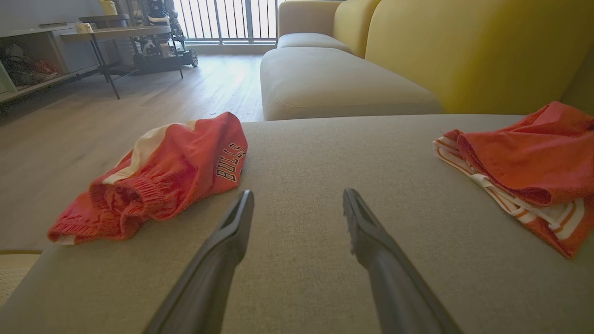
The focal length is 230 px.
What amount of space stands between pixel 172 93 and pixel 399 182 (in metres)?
2.110

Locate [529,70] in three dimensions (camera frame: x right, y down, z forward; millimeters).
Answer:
(664, -306, 610)

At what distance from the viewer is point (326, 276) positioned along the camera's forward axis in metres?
0.195

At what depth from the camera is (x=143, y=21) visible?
2.319 m

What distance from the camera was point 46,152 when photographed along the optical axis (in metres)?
1.124

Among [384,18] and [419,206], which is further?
[384,18]

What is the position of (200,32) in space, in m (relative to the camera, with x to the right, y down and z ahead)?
(-1.547, -2.320, 3.571)

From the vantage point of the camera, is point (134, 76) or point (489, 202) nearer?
point (489, 202)

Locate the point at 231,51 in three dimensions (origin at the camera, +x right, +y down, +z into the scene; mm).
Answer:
(-1036, -2000, 3565)

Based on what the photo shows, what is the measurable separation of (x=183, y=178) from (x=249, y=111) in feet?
4.704

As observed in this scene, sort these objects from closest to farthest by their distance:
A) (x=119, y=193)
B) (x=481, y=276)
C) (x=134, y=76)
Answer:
(x=481, y=276) < (x=119, y=193) < (x=134, y=76)

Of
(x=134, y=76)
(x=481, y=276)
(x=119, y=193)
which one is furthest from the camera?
(x=134, y=76)

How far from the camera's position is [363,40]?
1639 millimetres

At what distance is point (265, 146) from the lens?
366 millimetres

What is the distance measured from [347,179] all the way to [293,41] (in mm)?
1998

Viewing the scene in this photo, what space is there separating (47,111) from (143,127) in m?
0.961

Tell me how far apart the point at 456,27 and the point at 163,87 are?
2.182 m

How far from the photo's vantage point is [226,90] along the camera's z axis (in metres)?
1.983

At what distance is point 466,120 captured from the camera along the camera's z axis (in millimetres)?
457

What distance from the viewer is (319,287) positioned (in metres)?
0.189

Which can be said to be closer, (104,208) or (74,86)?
(104,208)

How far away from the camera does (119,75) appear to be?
2362 millimetres

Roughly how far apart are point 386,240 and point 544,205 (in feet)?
0.938
